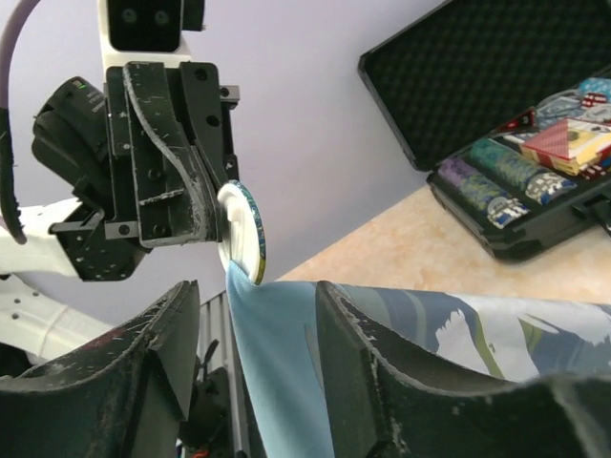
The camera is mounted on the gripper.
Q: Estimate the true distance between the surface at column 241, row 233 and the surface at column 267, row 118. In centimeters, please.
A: ~58.1 cm
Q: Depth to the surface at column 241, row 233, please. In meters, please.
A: It's 0.147 m away.
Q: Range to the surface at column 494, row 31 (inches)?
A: Roughly 25.0 in from the viewpoint.
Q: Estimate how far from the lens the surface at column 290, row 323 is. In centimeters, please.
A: About 14.8 cm from the camera.
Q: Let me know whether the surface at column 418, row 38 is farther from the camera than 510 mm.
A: Yes.
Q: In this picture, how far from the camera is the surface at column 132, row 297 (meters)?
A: It's 0.778 m away.
